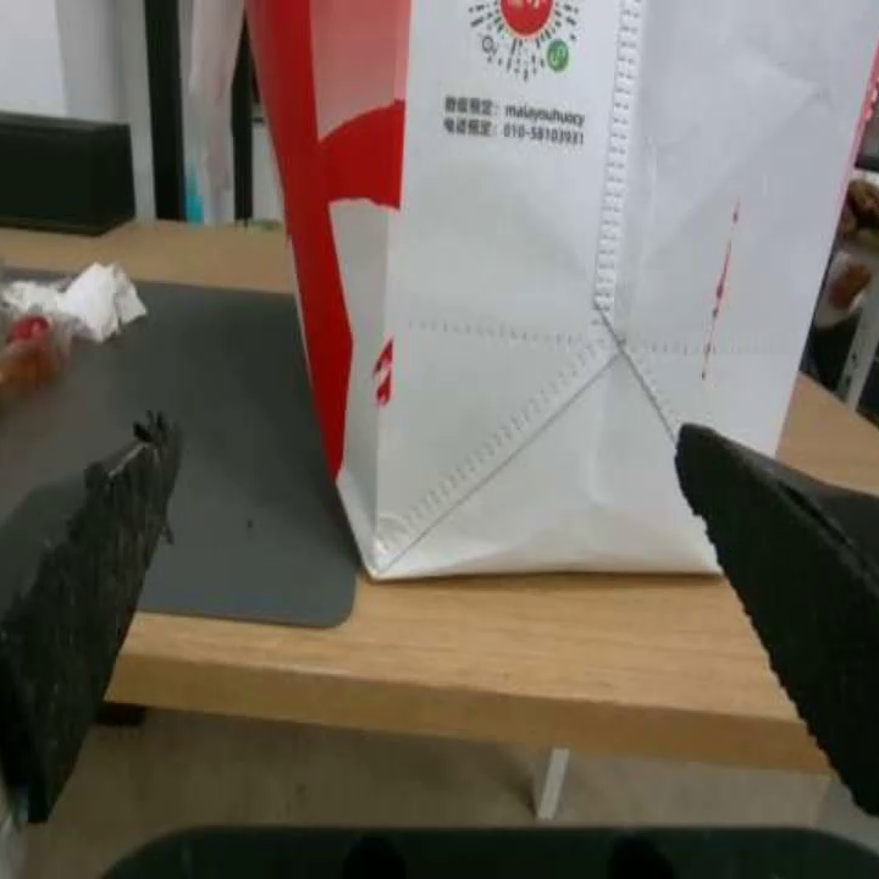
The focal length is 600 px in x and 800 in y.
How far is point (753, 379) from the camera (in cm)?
28.2
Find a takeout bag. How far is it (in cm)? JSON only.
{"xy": [564, 205], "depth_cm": 25.3}
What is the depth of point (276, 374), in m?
0.486
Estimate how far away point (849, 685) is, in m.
0.080
